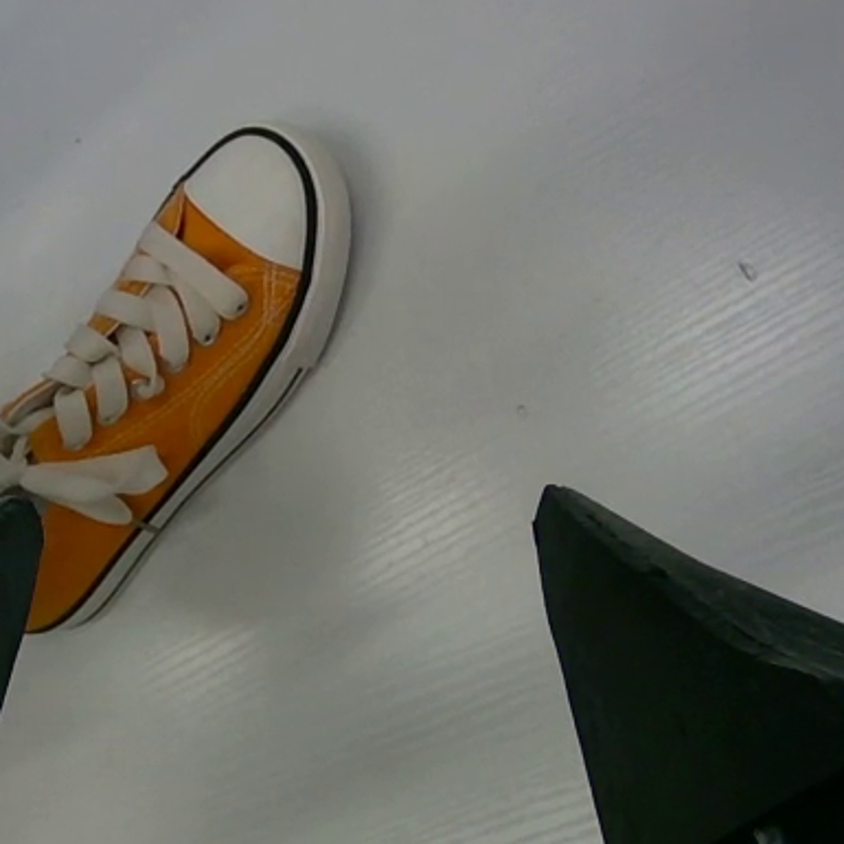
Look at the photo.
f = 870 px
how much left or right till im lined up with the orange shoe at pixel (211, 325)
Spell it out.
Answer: Three centimetres to the left
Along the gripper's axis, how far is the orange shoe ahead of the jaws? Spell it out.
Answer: Fifteen centimetres
